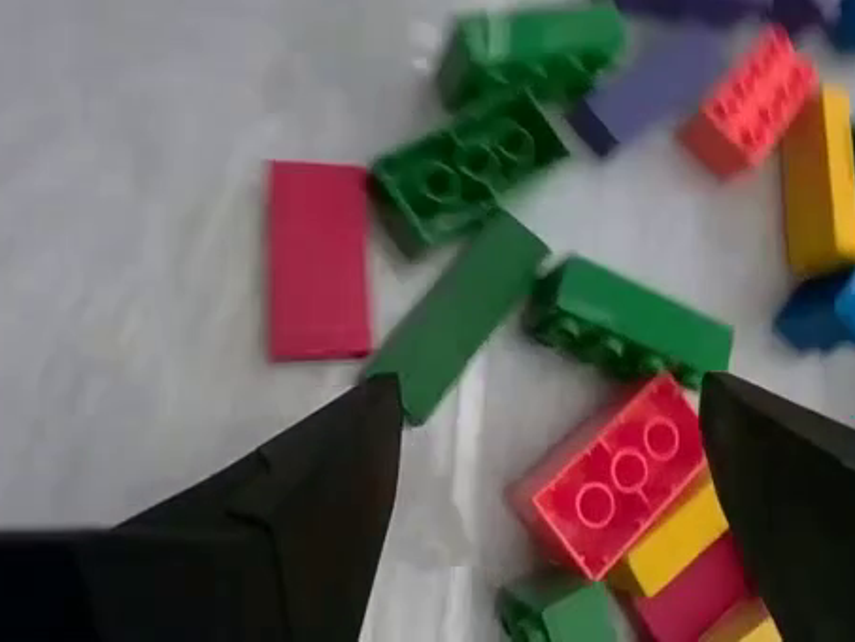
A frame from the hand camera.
Input: From the camera's view, which of the two is not the rightmost: the green block seen at column 484, row 284 or the red block seen at column 318, row 225?
(A) the green block (B) the red block
Output: (B)
Input: Which way do you tap the red block seen at column 318, row 225, left or right in this view, to open the gap between it and the green block seen at column 484, row 284?
(A) right (B) left
Output: (B)
